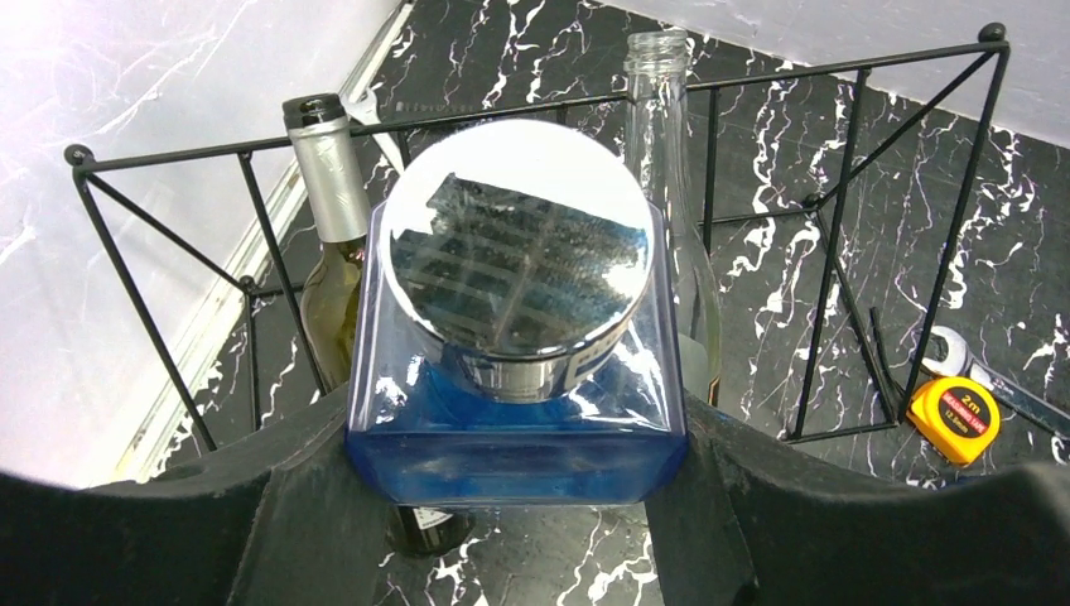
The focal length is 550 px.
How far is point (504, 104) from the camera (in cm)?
52.1
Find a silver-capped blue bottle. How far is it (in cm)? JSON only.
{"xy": [517, 392], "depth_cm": 8.7}
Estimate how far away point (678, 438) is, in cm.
9.5
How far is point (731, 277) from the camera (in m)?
0.471
